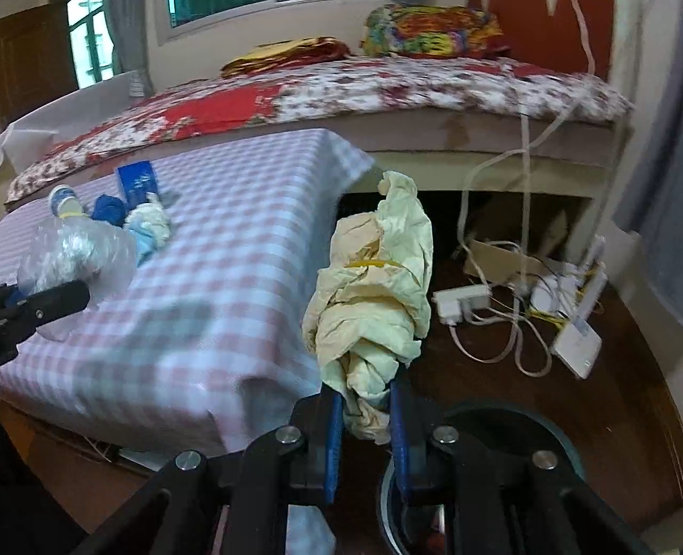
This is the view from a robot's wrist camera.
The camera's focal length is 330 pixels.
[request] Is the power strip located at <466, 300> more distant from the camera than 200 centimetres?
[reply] No
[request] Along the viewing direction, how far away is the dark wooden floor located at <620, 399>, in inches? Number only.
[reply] 20.1
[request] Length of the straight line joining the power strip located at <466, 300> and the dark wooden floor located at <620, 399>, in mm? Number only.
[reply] 469
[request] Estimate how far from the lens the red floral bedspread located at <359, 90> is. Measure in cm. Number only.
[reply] 56.1
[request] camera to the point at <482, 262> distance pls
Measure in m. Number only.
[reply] 0.795
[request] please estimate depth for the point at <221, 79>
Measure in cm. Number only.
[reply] 114.1
